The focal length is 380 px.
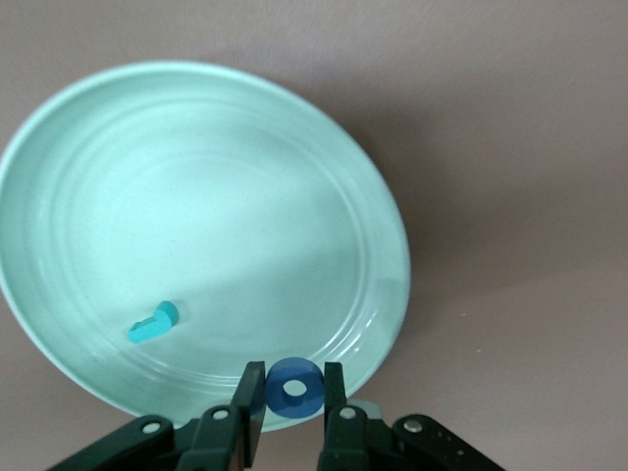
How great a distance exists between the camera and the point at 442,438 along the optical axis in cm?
10.3

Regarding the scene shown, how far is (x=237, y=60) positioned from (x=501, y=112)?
12.1cm

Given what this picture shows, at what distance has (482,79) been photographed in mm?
167

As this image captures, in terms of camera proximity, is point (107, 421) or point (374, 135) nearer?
point (374, 135)

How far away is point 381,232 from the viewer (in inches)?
6.95

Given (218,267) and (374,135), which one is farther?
(218,267)

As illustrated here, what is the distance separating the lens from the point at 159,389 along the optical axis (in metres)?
0.221

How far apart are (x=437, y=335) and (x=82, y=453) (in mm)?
180

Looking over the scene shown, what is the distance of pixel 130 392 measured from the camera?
0.216 meters

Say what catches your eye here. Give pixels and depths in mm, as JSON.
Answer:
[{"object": "green plate", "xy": [390, 226], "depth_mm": 171}]

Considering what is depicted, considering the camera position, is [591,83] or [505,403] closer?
[591,83]

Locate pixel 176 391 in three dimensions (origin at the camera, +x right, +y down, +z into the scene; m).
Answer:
(-0.083, 0.089, 0.222)

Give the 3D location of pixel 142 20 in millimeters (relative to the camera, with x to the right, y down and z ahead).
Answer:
(-74, -93, 160)

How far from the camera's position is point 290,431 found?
25.3 cm

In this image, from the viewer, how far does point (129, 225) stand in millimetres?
193

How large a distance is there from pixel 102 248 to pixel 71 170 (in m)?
0.043

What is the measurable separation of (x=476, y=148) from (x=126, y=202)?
0.172 meters

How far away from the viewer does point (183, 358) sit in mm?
223
